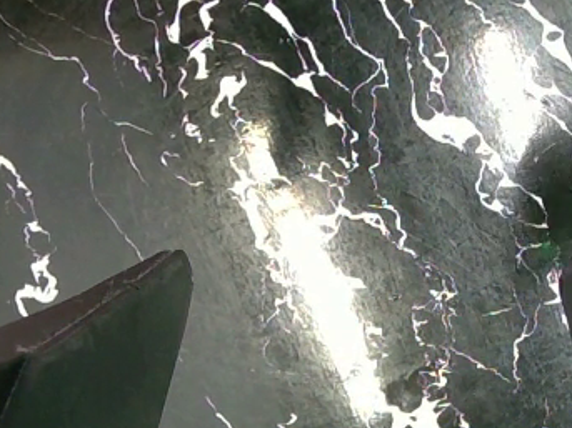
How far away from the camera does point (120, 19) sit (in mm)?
300

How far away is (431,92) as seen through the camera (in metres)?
0.29

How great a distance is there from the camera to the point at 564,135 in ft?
0.95

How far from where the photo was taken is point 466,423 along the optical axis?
32.8cm

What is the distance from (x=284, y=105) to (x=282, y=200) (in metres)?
0.04

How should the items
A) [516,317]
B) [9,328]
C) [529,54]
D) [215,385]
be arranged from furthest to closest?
[215,385], [516,317], [529,54], [9,328]

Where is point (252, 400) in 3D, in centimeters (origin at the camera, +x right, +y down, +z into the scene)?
(-1.6, 9.4, 33.6)

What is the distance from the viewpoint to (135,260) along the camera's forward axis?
0.32 meters

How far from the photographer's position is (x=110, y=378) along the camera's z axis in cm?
11.3

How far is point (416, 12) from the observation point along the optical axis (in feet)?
0.94

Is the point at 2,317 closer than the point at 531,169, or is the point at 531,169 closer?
the point at 531,169

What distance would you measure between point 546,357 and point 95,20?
26.8 centimetres

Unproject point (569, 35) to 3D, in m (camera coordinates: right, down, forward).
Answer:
(0.130, -0.082, 0.281)

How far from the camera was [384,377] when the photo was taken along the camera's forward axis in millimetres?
327

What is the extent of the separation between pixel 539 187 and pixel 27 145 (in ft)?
0.79

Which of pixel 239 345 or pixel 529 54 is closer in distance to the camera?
pixel 529 54

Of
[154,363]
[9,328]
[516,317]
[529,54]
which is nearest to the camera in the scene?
[9,328]

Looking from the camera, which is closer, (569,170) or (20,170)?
(569,170)

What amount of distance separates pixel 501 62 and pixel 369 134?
69 millimetres

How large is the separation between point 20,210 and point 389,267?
0.575 feet

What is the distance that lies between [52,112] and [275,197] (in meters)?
0.11

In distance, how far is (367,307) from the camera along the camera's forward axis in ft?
1.05

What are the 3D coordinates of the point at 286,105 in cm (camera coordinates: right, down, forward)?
(0.1, -5.0, 30.1)
